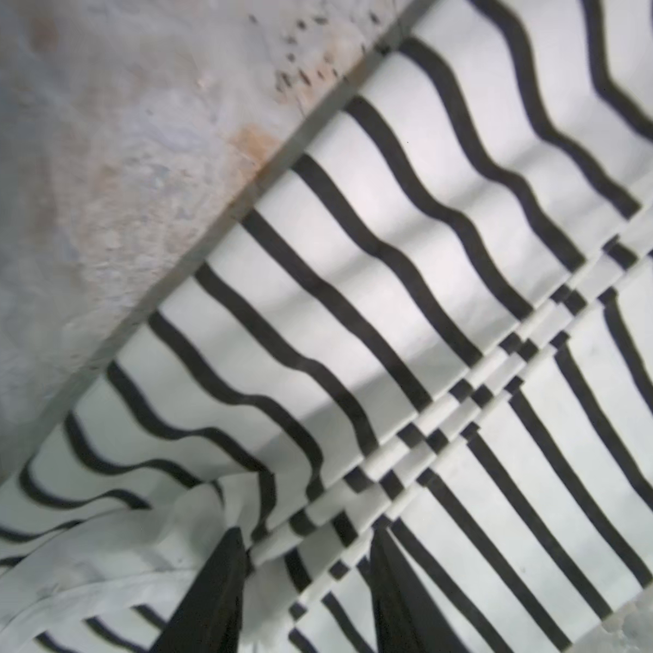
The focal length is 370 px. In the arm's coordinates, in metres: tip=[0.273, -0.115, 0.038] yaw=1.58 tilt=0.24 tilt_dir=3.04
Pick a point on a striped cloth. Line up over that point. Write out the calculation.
Striped cloth: at (497, 345)
Spot straight below the gripper: (303, 507)
Offset right in the image: about 0.055 m
Offset up in the image: about 0.044 m
Image right, in the arm's axes = (cos(yaw), sin(yaw)) = (cos(1.58), sin(1.58)) = (-0.009, 1.000)
Image up, in the arm's axes = (-sin(yaw), cos(yaw)) = (-1.000, -0.009)
Move = offset right * image right + offset up * image up = 0.055 * (-0.009, 1.000) + 0.044 * (-1.000, -0.009) = (-0.044, 0.055) m
Goal = tip + move = (0.273, -0.115) + (-0.044, 0.055) = (0.229, -0.060) m
Distance to move = sqrt((-0.044)^2 + 0.055^2) = 0.070 m
Lined up already (within 0.02 m)? 0.070 >= 0.02, so no
